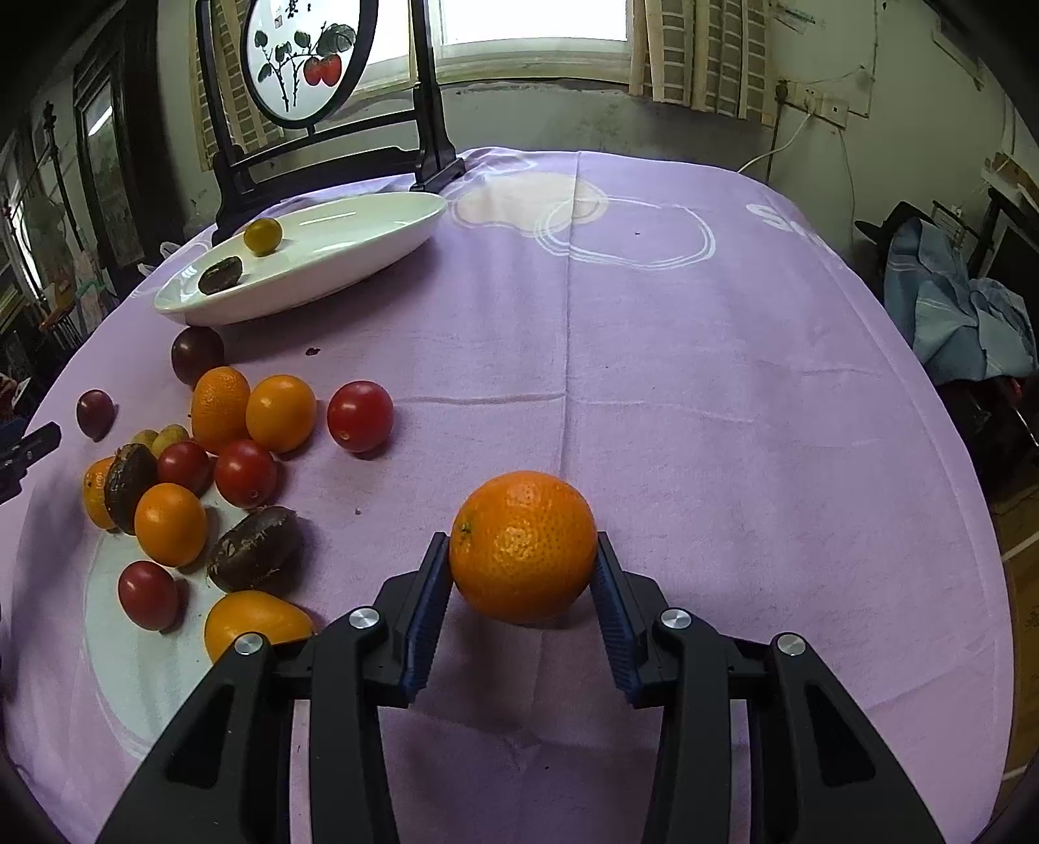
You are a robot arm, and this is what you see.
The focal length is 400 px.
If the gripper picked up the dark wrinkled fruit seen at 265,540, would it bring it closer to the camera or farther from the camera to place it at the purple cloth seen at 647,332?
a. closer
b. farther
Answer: b. farther
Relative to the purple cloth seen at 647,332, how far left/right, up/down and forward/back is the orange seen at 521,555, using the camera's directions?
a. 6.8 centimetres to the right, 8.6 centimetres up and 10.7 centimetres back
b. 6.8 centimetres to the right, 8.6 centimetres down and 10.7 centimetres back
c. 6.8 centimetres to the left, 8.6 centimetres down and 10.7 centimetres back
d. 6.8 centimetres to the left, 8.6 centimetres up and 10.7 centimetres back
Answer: c. 6.8 centimetres to the left, 8.6 centimetres down and 10.7 centimetres back
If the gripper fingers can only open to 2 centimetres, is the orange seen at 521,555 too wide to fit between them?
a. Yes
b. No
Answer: a. Yes
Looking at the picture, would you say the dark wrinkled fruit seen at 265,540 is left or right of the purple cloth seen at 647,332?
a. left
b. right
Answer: a. left
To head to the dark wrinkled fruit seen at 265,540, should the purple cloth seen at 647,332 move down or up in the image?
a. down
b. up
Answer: a. down
